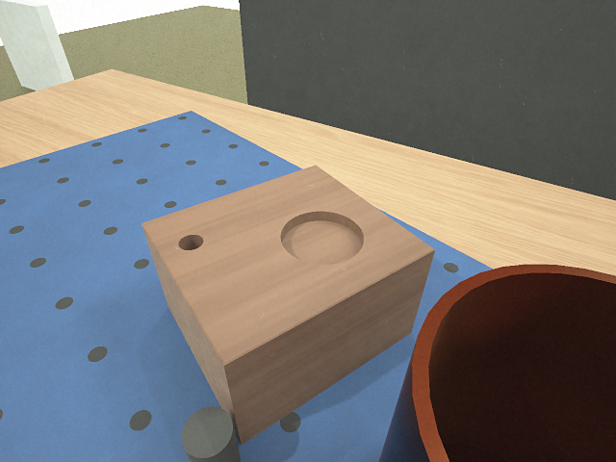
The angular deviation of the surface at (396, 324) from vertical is 0°.
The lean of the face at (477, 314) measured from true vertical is 0°.
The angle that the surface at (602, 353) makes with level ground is 90°.
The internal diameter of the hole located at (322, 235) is 36 millimetres.
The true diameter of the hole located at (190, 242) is 10 millimetres.
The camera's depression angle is 39°.
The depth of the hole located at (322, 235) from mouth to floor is 5 millimetres.
